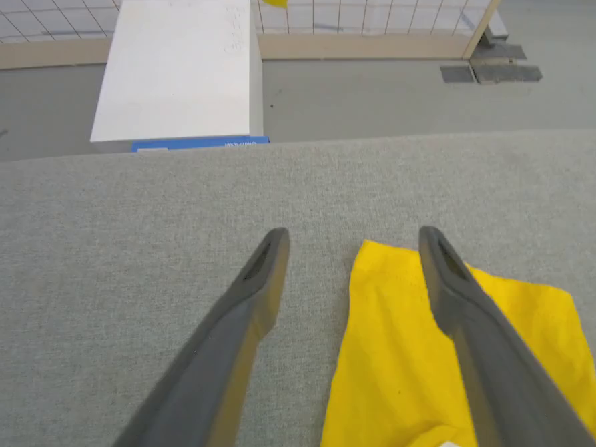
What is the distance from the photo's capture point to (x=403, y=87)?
70.4 centimetres

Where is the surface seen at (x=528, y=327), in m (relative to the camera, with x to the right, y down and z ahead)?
(0.125, 0.057, 0.163)

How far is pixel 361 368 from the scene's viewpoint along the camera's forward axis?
15.9 centimetres

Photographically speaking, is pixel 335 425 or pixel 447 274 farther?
pixel 335 425

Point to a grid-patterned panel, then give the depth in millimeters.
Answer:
(348, 7), 597 millimeters

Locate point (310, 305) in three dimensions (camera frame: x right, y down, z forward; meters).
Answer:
(0.007, 0.043, 0.173)

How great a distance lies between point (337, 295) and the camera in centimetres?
17.5

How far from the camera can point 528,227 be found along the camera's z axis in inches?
7.34

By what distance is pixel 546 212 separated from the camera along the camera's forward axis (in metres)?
0.191

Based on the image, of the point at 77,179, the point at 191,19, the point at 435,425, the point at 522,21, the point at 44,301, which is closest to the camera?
the point at 435,425

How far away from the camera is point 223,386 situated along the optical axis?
6.5 centimetres

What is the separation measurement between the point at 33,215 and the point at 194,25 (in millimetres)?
489

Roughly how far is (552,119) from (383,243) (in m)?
0.750

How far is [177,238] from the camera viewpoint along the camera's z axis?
19.4 cm

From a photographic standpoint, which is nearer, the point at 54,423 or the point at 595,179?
the point at 54,423

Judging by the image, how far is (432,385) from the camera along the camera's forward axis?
15.4 cm

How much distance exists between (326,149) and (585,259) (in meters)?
0.178

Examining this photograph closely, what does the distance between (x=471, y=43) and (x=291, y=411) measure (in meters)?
0.822

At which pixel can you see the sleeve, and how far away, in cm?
[395, 359], 16.0 cm

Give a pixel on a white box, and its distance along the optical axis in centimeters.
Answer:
[178,67], 53.2 centimeters
